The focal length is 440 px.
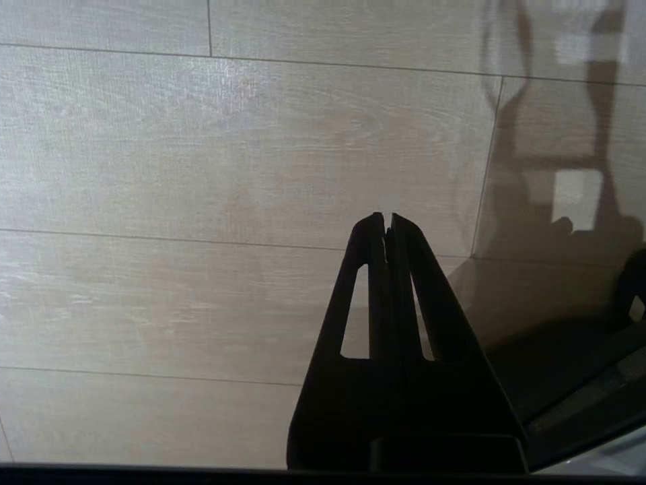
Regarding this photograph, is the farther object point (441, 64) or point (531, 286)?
point (531, 286)

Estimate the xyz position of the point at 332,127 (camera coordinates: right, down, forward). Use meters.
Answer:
(0.010, -0.117, 0.448)

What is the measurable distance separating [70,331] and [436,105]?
516 mm

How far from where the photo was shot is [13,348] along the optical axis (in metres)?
0.584

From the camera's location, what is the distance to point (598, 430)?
0.942 ft

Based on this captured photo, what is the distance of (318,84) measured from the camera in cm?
43.4

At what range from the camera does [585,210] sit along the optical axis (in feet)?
1.513

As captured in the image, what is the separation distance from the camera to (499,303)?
51.0 cm

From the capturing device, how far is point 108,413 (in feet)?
2.022

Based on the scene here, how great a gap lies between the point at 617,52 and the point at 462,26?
15.1 centimetres

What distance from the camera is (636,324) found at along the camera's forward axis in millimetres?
328

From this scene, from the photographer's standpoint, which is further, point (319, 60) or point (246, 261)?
point (246, 261)

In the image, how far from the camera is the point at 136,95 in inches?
17.75

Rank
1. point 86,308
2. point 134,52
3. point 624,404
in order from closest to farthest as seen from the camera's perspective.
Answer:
1. point 624,404
2. point 134,52
3. point 86,308

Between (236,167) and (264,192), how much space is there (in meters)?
0.040

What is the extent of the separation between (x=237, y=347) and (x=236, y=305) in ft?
0.200

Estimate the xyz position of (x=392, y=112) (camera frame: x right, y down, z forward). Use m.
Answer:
(0.071, -0.131, 0.438)

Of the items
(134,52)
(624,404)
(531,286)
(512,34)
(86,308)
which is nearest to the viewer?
(624,404)

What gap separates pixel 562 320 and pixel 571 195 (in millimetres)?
157

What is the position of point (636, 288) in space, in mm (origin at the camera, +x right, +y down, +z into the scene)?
(337, 49, 447)

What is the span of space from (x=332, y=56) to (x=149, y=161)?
221 mm

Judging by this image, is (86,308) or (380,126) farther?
(86,308)

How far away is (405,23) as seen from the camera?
0.407m
